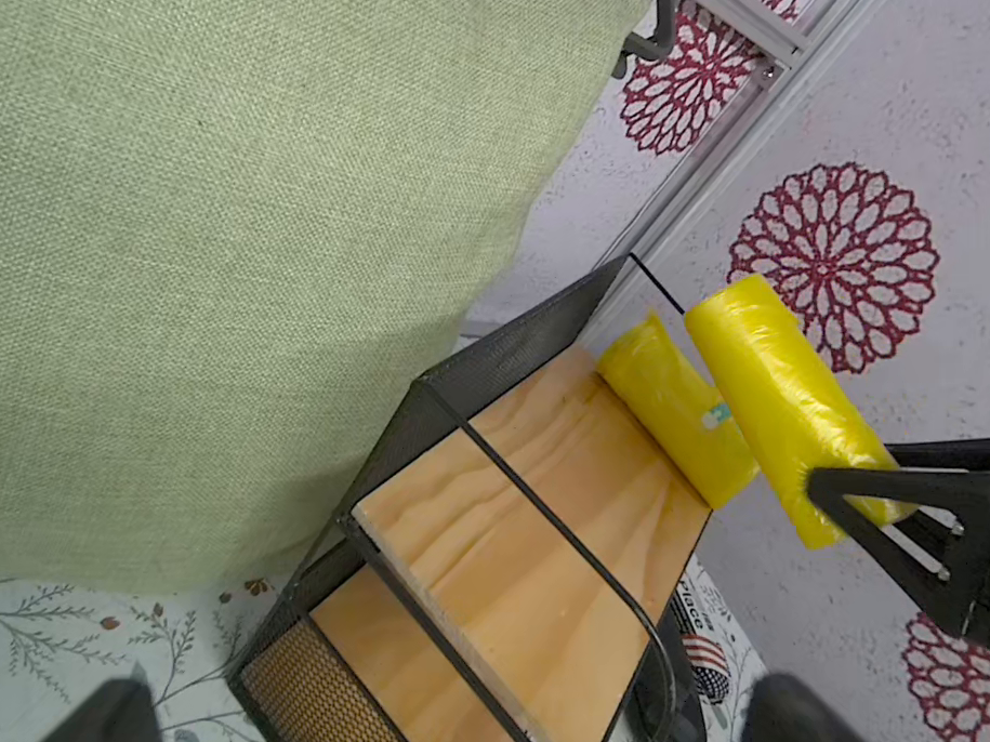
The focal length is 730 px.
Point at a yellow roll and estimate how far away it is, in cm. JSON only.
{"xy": [796, 414], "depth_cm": 36.0}
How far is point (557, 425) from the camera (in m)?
0.478
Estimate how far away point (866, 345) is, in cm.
72.6
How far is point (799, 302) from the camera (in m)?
0.779
